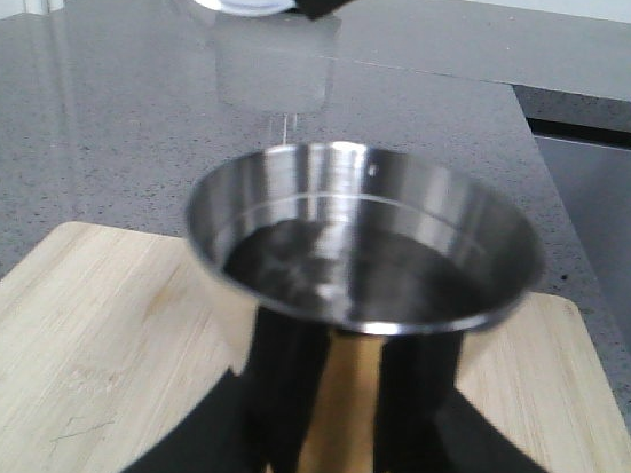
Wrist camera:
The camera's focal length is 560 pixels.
From the camera, how far is the spot at x=116, y=170? Give it in m. Use a full sentence.
The spot at x=116, y=170 is at a depth of 0.409m.

From the camera, how far is the spot at x=567, y=268? Give it in m. Use a full sentence.
The spot at x=567, y=268 is at a depth of 0.353m.

From the camera, how far is the spot at x=47, y=343? Give it in m. Use a full sentence.
The spot at x=47, y=343 is at a depth of 0.241m.

